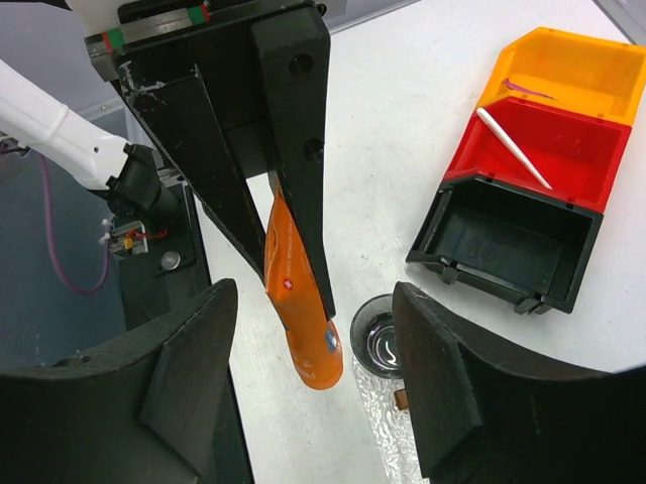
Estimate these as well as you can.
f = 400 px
### what is distance between the orange bin near [575, 72] and the red bin near [590, 166]
around 14.2 centimeters

### what is distance between the spot at pixel [338, 272] and the cup near [378, 345]
around 12.7 centimeters

### what is distance between the spot at pixel [540, 281] and the spot at pixel [171, 74]
around 49.6 centimeters

### what is distance between the spot at pixel [631, 119] and the spot at pixel [54, 77]
around 86.9 centimeters

### what is distance between the spot at pixel [562, 357] and the spot at pixel [516, 243]
around 14.4 centimeters

### What depth would a depth sensor at the camera report for the orange bin near [575, 72]?
around 54.9 centimeters

### distance from camera to the cup near [378, 345]?
around 44.5 centimeters

### Which is at a greater distance from the camera, the spot at pixel [54, 77] or the spot at pixel [631, 119]?
the spot at pixel [54, 77]

